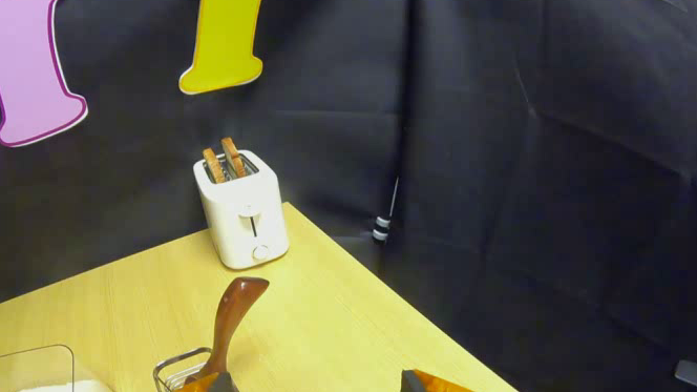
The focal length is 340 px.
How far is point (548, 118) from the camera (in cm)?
41.8
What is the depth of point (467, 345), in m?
0.742
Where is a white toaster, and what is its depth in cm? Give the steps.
Position in the image: (243, 203)
Edge pixels: (207, 218), (279, 198)
Size in pixels = sqrt((279 - 207)^2 + (218 - 198)^2) = 75 px
Actual size ≈ 12.4 cm
Distance from the camera = focal length * actual size / size in pixels = 340 * 12.4 / 75 = 56.2 cm
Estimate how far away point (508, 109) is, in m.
0.470
